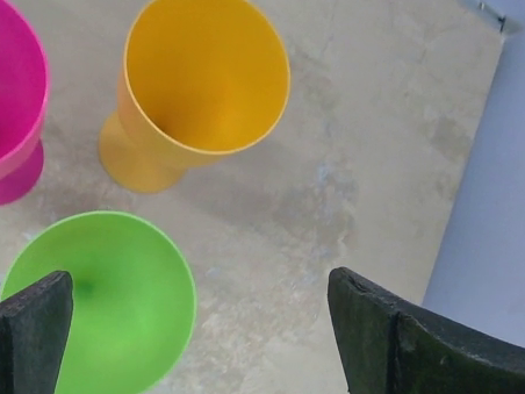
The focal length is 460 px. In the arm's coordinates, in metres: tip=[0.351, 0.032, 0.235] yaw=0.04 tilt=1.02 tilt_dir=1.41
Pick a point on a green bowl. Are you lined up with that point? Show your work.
Green bowl: at (134, 281)
Going straight down, the gripper lands at: (137, 273)
Error right in the image ≈ 0.001 m
Error up in the image ≈ -0.004 m
Image right, in the arm's axes = (cos(yaw), sin(yaw)) = (cos(0.04), sin(0.04)) = (0.999, 0.040)
Image up, in the arm's axes = (-sin(yaw), cos(yaw)) = (-0.040, 0.999)
Move = error right × image right + error up × image up = 0.001 × (0.999, 0.040) + (-0.004) × (-0.040, 0.999) = (0.001, -0.004) m
Target = tip + move = (0.351, 0.032) + (0.001, -0.004) = (0.352, 0.028) m
Distance to move = √(0.001² + (-0.004)²) = 0.004 m
Lined up (within 0.02 m)? 0.004 < 0.02, so yes
